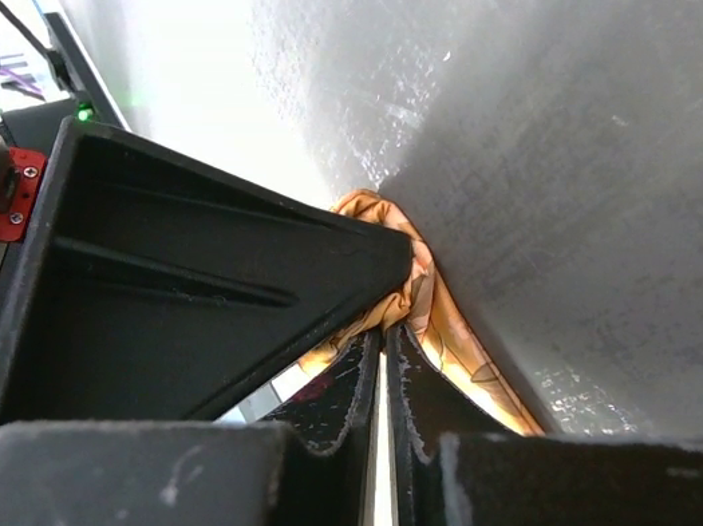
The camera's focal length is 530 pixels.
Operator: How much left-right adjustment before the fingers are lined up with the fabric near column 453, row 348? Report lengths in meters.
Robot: 0.019m to the right
